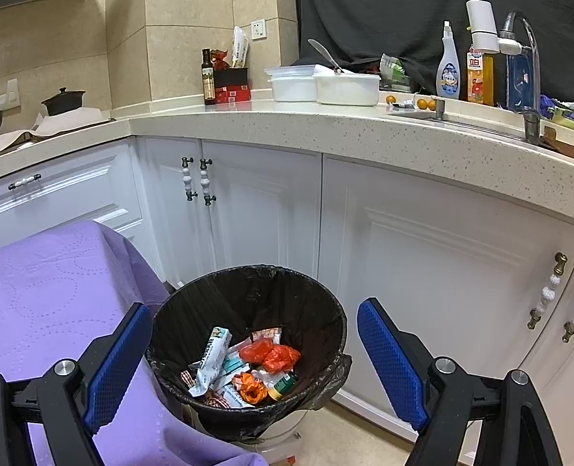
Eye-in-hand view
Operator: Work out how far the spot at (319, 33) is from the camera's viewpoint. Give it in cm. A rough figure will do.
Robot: I'd estimate 97 centimeters.
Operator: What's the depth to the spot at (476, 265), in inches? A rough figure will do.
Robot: Its depth is about 14 inches.
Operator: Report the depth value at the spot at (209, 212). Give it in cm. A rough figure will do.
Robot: The spot at (209, 212) sits about 75 centimeters away.
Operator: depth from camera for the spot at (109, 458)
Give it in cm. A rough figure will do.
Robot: 14 centimeters or so.
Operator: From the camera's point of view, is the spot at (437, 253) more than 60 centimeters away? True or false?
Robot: False
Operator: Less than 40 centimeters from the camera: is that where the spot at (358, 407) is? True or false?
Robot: False
